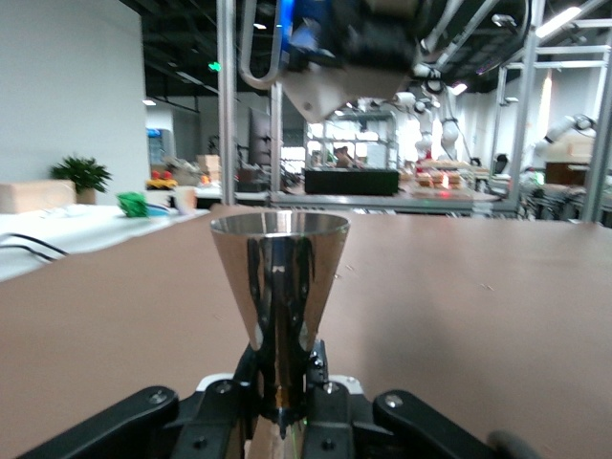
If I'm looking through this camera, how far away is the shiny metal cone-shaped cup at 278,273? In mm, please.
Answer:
Somewhere near 106mm.
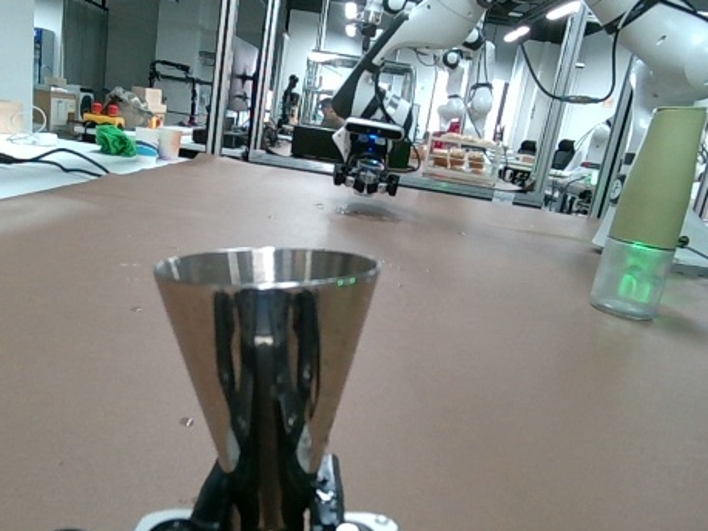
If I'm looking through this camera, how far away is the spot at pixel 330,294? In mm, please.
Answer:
Somewhere near 106mm.
